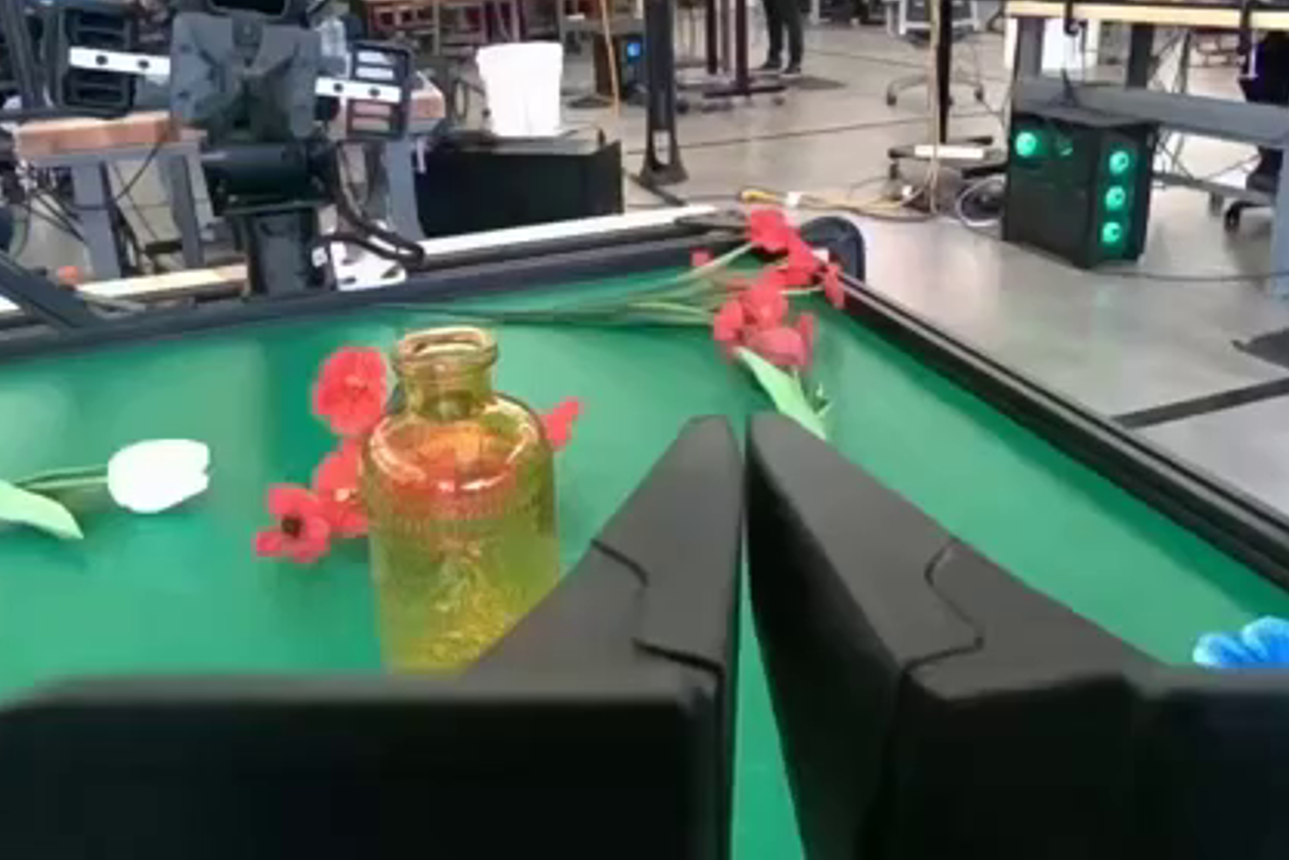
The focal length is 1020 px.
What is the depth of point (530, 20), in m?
4.905
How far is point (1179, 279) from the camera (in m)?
3.116
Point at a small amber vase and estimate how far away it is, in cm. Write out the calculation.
Pixel: (459, 456)
Opposite edges: (370, 505), (552, 490)
Size in pixels = √((552 − 370)² + (505 − 490)²) = 183 px
Physical size ≈ 5.6 cm
Depth = focal length × physical size ÷ size in pixels = 1020 × 5.6 ÷ 183 = 31.2 cm
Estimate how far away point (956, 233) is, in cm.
368.2
